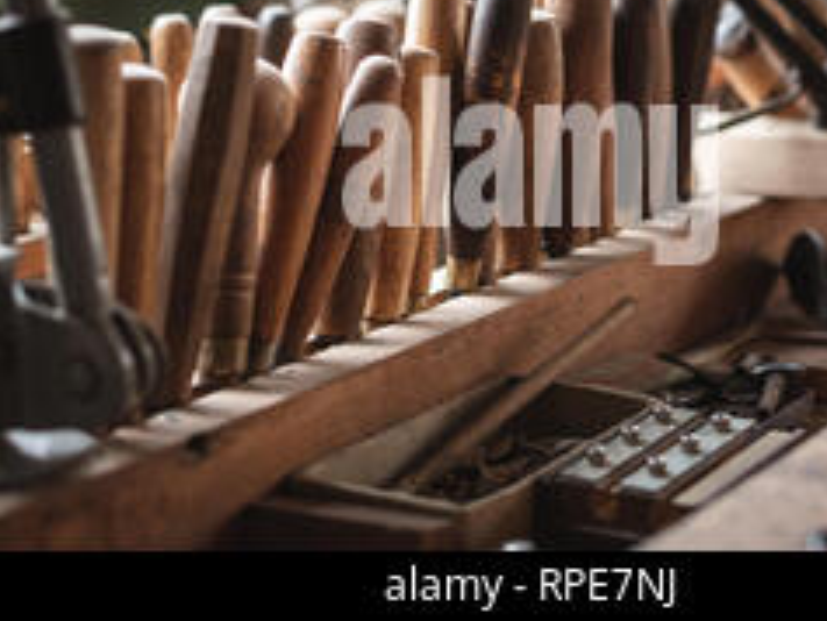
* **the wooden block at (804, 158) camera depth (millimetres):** 1288
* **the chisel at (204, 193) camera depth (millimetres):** 974
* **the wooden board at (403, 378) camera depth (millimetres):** 1043
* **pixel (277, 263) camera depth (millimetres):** 1021
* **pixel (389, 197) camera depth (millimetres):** 1050
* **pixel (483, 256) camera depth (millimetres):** 1111
